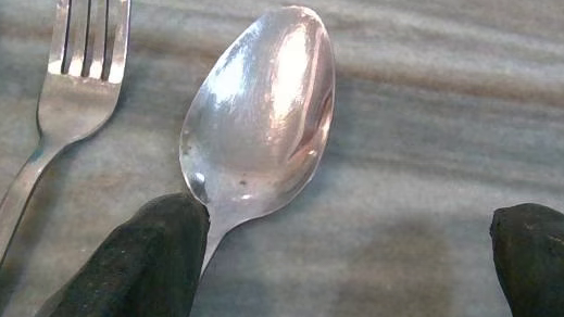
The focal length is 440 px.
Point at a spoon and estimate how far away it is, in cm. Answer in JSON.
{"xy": [260, 115], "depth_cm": 11.4}
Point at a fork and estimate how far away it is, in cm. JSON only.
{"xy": [71, 79], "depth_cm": 12.6}
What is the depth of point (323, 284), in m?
0.108
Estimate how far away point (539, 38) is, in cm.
16.8
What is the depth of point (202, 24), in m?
0.148
